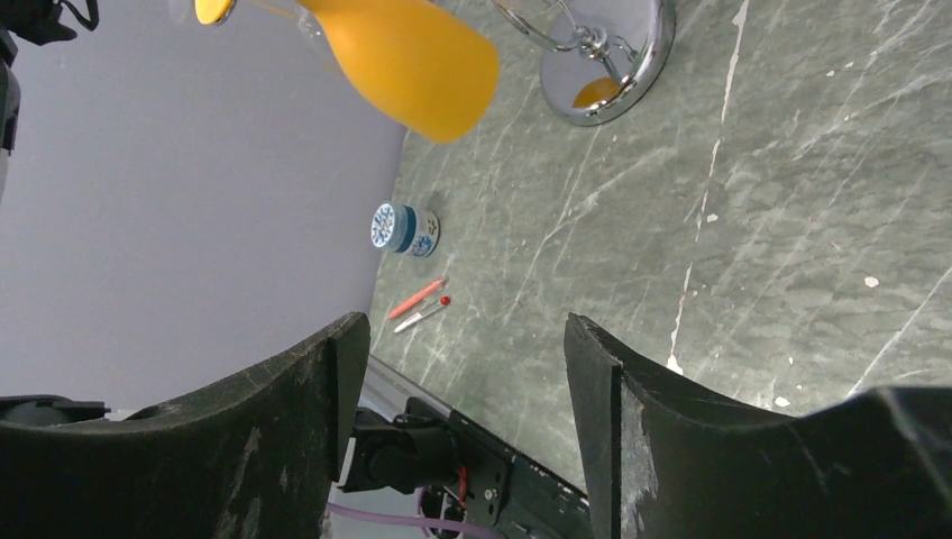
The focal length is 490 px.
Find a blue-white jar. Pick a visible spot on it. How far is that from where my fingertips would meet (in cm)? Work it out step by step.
Where the fingertips would meet: pixel (465, 328), depth ≈ 14.9 cm
Blue-white jar: pixel (404, 227), depth ≈ 62.3 cm
Forward = object depth - fingertip depth = 62.3 - 14.9 = 47.4 cm
Right of the fingertips ≈ -9.6 cm
Down from the fingertips ≈ -6.9 cm
Total distance = √(forward² + right² + down²) = √(47.4² + (-9.6)² + (-6.9)²) = 48.9 cm
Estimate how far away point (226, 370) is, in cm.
68.0
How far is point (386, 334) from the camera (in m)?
0.731
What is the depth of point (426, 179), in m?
0.703
